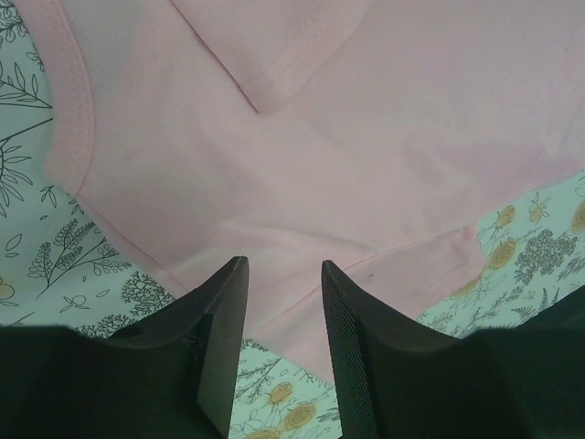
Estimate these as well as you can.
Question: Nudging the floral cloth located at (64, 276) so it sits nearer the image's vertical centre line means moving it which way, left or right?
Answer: right

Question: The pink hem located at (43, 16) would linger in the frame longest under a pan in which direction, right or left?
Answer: left

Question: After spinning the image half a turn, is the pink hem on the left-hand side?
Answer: no

